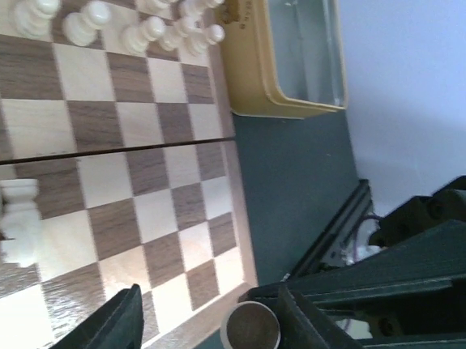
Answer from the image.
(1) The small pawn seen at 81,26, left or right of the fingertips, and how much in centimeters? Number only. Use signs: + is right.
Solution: -6.8
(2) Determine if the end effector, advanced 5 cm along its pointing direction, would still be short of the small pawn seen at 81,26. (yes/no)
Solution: Yes.
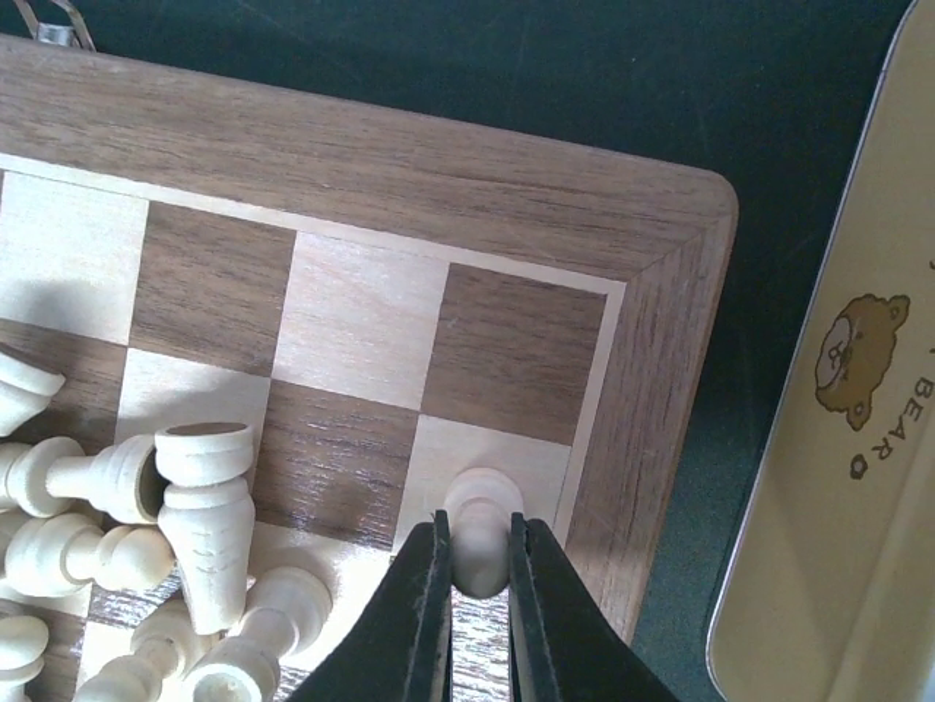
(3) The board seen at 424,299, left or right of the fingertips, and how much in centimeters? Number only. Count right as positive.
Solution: -1.1
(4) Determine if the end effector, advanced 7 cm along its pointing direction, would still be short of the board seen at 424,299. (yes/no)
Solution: No.
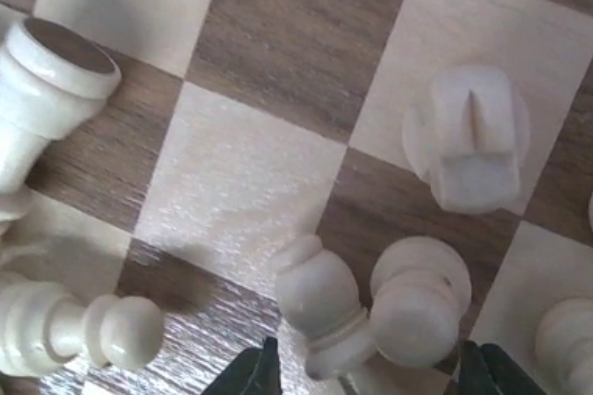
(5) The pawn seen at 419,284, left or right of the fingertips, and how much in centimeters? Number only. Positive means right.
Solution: +0.6
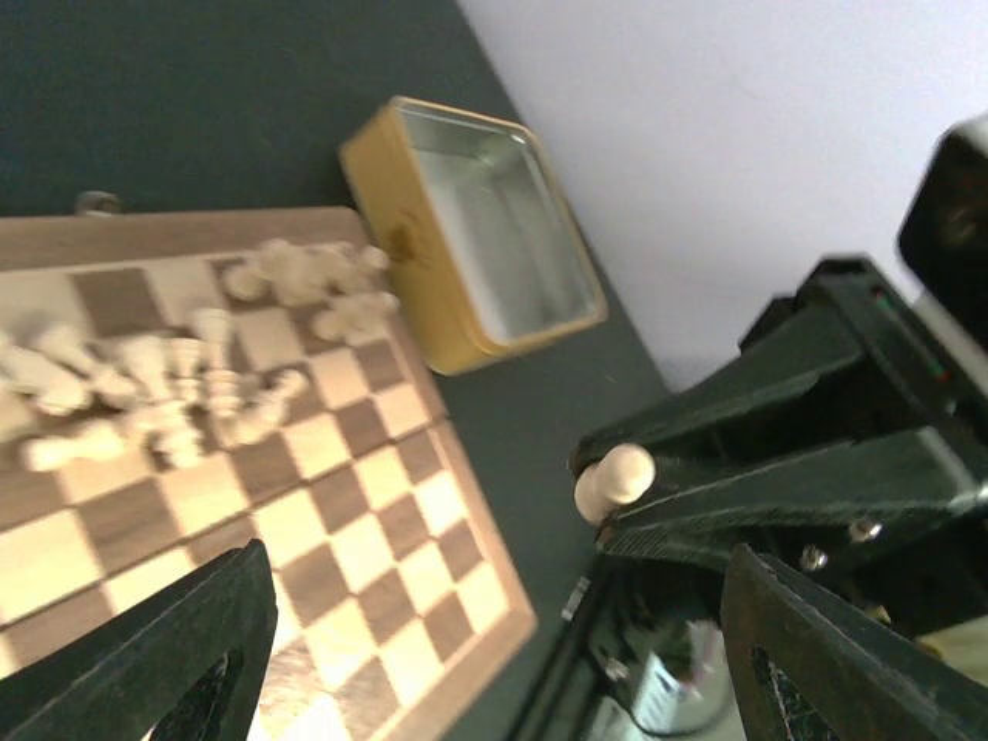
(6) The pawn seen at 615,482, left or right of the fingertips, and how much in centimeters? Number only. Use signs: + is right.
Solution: +2.5
